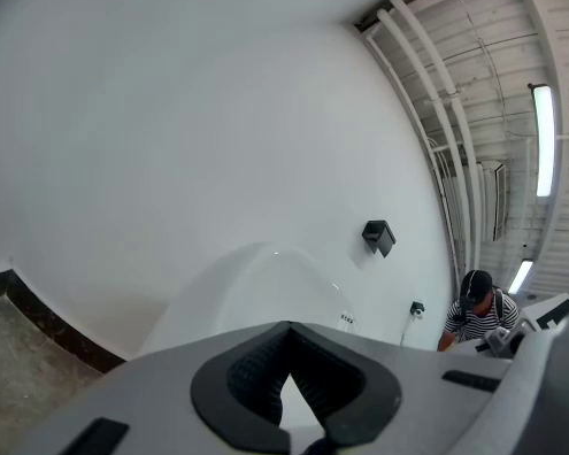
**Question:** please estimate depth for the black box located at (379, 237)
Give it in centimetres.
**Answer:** 79.8 centimetres

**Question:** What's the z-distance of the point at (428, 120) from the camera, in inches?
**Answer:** 64.3 inches

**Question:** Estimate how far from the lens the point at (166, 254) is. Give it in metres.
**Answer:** 0.443 metres

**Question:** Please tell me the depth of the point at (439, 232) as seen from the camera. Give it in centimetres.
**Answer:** 162.2 centimetres

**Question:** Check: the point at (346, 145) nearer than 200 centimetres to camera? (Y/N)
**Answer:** Y

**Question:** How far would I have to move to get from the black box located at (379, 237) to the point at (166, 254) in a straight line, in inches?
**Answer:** 35.2 inches

